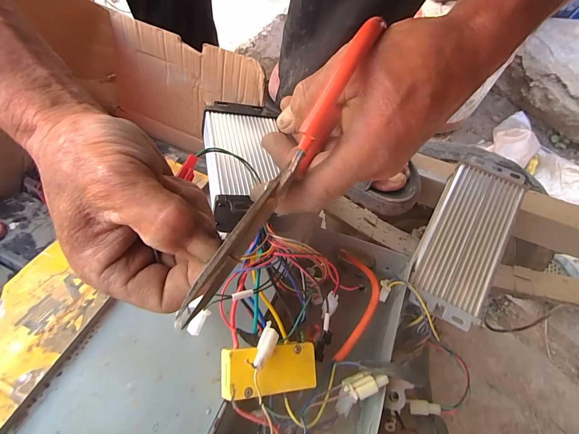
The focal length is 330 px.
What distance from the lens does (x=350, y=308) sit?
0.422 meters

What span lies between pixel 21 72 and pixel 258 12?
1181 mm

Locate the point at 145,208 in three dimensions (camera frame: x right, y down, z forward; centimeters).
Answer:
(-6.3, -0.4, 14.3)

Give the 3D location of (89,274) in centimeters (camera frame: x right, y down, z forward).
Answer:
(-9.9, 2.8, 16.2)

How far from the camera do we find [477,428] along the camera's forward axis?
777 mm

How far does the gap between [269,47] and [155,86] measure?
69.8cm

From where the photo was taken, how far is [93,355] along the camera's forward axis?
10.33 inches

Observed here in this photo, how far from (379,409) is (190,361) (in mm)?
168

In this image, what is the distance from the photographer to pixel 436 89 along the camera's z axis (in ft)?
0.566

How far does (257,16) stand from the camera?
1.166 metres

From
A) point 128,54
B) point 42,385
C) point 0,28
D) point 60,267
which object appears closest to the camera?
point 0,28

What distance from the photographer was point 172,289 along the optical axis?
0.559 ft

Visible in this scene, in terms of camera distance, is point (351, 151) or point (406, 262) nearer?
point (351, 151)

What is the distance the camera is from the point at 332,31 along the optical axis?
29.1 centimetres

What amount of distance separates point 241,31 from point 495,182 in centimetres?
107.8

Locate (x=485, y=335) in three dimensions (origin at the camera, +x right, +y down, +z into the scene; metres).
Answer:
(0.518, 0.312, 0.863)

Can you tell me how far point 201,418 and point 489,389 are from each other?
84.2 cm

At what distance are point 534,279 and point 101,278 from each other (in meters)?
0.647

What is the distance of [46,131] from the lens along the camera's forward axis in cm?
16.2

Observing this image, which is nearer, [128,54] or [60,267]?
[60,267]

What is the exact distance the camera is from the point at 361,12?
0.251 metres

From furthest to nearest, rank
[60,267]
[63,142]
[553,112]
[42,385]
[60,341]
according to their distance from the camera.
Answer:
[553,112], [60,267], [60,341], [42,385], [63,142]

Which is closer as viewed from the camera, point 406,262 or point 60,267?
point 60,267
